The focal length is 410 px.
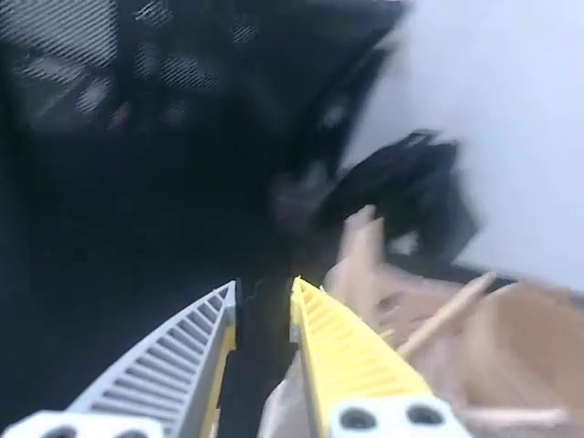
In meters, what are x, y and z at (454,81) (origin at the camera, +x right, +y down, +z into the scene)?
(0.285, -0.215, 0.683)

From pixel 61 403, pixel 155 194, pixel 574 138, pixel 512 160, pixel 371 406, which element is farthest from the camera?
pixel 512 160

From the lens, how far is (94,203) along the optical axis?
409 millimetres

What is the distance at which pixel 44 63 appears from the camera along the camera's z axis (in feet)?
1.371

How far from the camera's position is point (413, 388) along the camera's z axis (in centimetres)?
8.1

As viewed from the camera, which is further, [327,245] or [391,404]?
[327,245]

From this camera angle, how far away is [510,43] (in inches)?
24.16

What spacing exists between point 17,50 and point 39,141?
9.3cm

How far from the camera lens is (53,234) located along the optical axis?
371mm

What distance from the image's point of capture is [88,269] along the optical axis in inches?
13.96

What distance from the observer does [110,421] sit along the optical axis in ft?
0.230

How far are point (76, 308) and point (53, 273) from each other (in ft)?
0.132

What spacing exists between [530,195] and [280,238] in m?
0.416

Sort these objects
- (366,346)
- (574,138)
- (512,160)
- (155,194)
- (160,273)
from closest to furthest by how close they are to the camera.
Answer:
(366,346)
(160,273)
(155,194)
(574,138)
(512,160)

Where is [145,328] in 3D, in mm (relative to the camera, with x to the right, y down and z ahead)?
(-108, 92, 332)

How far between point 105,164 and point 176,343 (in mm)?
402

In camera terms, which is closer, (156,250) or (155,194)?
(156,250)

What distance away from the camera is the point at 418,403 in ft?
0.249

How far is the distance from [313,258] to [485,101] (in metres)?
0.422

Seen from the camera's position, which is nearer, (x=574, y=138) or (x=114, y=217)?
(x=114, y=217)

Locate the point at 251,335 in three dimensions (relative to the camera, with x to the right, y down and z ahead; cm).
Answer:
(-2.5, 10.4, 35.5)

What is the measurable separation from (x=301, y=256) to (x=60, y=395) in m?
0.242

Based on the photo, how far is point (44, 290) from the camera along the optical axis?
33.0 centimetres
